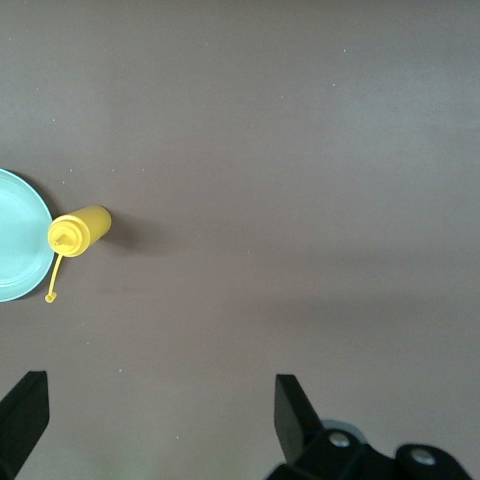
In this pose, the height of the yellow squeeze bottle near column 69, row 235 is 6.0 inches.
